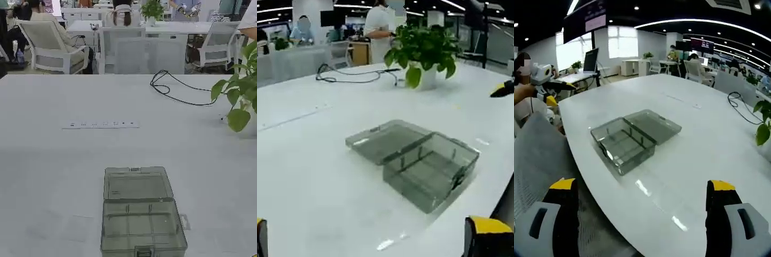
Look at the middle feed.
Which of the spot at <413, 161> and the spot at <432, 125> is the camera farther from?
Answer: The spot at <432, 125>.
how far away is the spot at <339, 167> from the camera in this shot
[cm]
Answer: Roughly 36.5 cm.
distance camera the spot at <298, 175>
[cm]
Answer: Roughly 33.4 cm.
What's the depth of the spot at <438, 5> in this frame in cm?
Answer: Roughly 494.4 cm.
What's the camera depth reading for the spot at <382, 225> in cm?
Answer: Roughly 25.2 cm.
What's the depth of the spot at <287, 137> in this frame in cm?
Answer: Roughly 45.3 cm.
